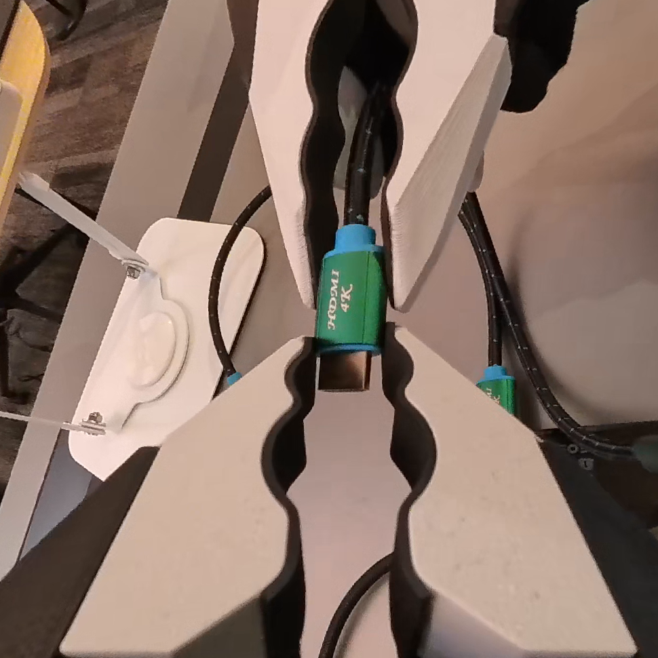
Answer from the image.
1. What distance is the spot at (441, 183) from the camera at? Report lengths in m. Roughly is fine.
I'd estimate 0.13 metres.
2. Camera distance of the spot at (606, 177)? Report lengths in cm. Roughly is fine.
Looks like 28 centimetres.
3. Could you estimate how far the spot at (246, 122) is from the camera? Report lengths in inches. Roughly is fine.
Maybe 19 inches.
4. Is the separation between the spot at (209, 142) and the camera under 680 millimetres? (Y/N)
Y
